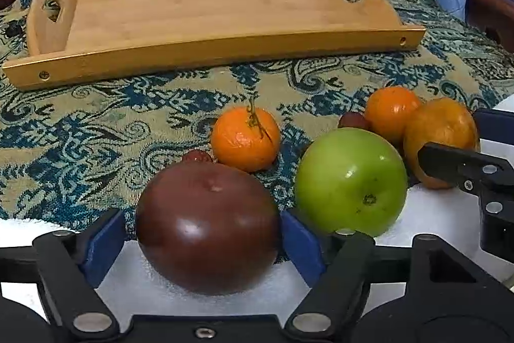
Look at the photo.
Which is it for the blue-and-tan paisley cloth at <16, 128> to reach the empty rectangular bamboo tray at <206, 19>: farther from the camera, or closer to it?
Answer: farther
Pick the blue-and-tan paisley cloth at <16, 128> as your reference: is the dark fruit at <207, 226> to the left or to the right in the frame?
Answer: right
To put the blue-and-tan paisley cloth at <16, 128> where the empty rectangular bamboo tray at <206, 19> is, should it go right or left in the photo?
Answer: right
Which side of the image would the blue-and-tan paisley cloth at <16, 128> move toward on its way to the stemmed mandarin, the left or the right?
Answer: right
